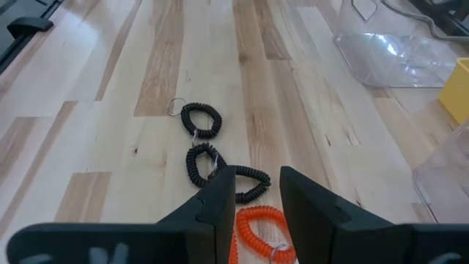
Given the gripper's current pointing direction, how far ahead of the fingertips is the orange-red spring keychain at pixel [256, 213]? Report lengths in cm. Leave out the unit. 7.8
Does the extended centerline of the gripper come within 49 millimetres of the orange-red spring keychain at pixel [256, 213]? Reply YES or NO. NO
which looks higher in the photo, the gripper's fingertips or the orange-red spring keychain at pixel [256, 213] the gripper's fingertips
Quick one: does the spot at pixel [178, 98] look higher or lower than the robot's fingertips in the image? higher
